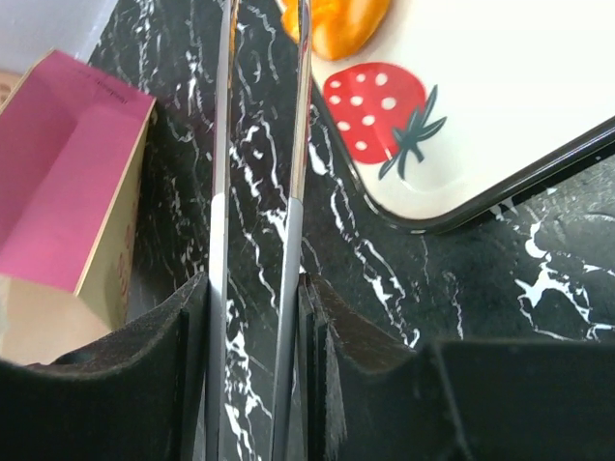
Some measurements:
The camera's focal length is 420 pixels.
1. Going sideways, which direction moves the gripper away from the strawberry-print tray near [492, 84]: right or left?
left
2. Is the paper bag near [22, 204] positioned on the right or on the left of the strawberry-print tray near [492, 84], as seen in the image?
left
3. vertically in the picture, does the paper bag near [22, 204] go down or up to reach the strawberry-print tray near [492, 84]?
up
4. Does sliding the strawberry-print tray near [492, 84] across to the paper bag near [22, 204] bring it closer to the camera or take it farther from the camera?
farther
